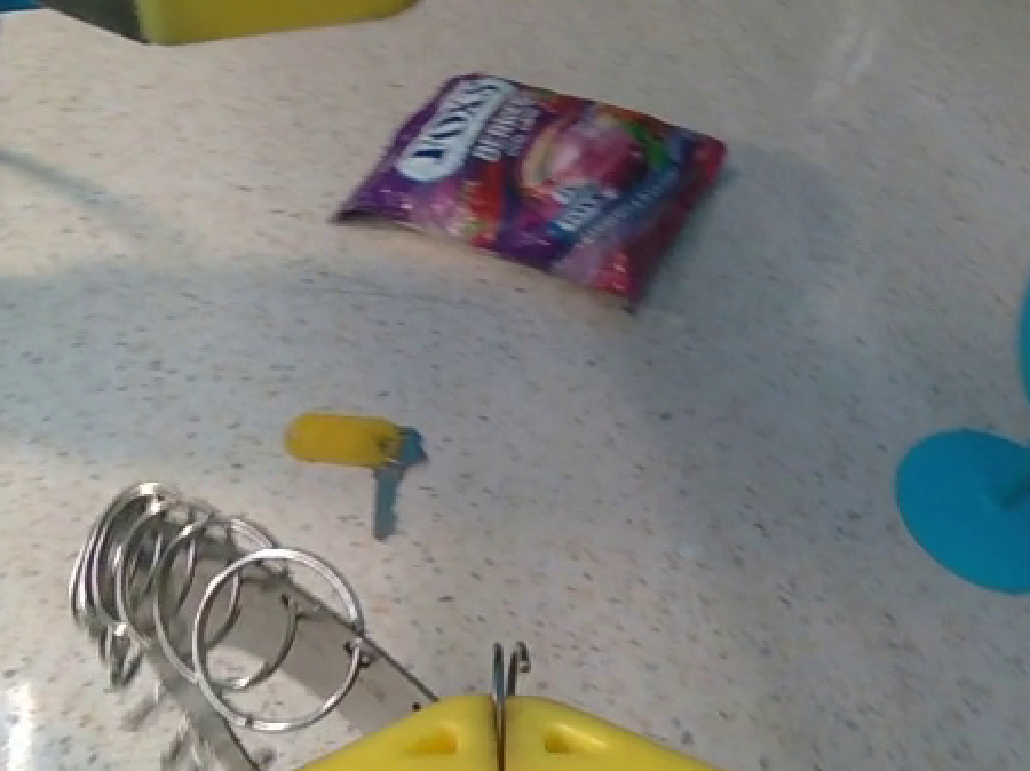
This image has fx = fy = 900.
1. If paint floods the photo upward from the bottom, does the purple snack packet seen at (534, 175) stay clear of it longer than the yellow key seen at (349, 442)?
Yes.
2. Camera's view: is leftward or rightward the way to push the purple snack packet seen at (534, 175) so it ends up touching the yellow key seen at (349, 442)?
Leftward.
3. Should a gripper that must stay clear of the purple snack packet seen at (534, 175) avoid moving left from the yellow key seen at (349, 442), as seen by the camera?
No.
